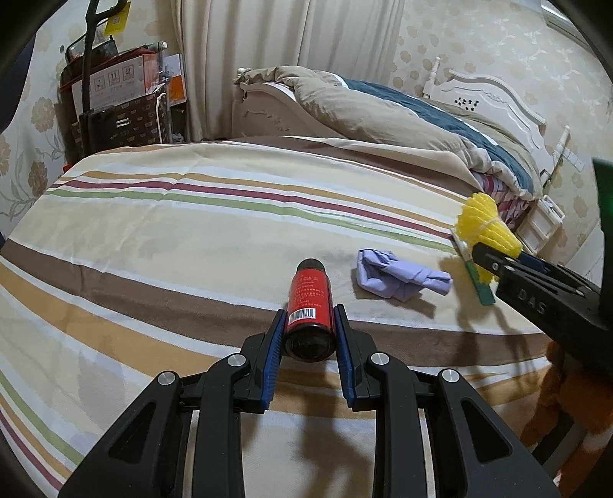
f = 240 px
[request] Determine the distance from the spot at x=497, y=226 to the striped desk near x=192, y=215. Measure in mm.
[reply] 268
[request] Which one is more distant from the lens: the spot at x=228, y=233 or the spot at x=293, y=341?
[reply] spot at x=228, y=233
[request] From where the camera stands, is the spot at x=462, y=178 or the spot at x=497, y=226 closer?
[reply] spot at x=497, y=226
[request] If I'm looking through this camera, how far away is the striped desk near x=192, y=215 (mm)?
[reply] 190
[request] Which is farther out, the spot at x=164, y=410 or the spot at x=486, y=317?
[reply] spot at x=486, y=317
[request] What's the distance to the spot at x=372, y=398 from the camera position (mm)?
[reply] 62
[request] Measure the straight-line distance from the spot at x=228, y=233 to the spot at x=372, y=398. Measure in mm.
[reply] 159
